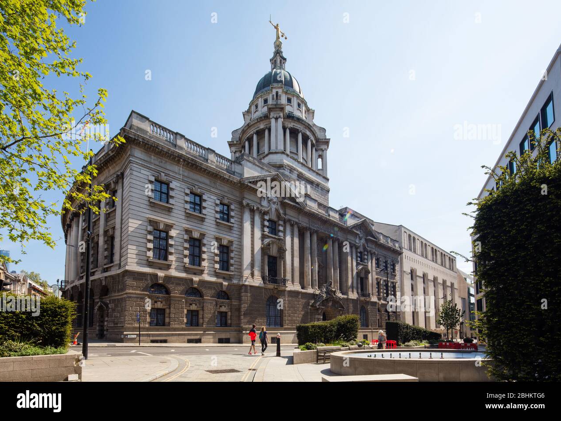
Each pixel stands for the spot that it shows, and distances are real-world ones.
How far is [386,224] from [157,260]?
5478 centimetres

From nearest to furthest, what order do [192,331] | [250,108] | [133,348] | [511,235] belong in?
[511,235]
[133,348]
[192,331]
[250,108]

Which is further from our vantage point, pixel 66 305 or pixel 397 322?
pixel 397 322

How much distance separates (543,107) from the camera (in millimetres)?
26479

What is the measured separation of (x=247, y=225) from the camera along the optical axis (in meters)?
40.6

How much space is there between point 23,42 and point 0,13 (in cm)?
148

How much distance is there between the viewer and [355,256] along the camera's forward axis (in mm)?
58216

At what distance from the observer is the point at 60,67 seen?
15517 mm

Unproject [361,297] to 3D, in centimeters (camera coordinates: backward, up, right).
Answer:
(-5781, -1193, 1117)

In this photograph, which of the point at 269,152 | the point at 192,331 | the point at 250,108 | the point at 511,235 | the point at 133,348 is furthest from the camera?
the point at 250,108

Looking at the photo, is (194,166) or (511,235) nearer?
(511,235)

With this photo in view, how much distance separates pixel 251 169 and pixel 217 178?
5415mm

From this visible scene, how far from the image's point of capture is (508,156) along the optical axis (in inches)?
458

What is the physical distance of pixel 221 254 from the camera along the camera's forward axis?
1500 inches

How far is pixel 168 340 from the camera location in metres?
31.5

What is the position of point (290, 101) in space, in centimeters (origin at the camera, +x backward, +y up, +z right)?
(-6562, 1693, 156)

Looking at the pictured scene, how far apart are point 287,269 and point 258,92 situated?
36.3 metres

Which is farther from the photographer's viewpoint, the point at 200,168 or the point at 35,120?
the point at 200,168

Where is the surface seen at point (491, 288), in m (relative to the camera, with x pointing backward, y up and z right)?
(-12.44, -2.31, 6.23)

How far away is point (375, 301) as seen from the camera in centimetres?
6153

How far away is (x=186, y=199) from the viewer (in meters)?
35.2

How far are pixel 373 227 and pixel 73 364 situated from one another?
5759cm

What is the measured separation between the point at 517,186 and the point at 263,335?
18113mm
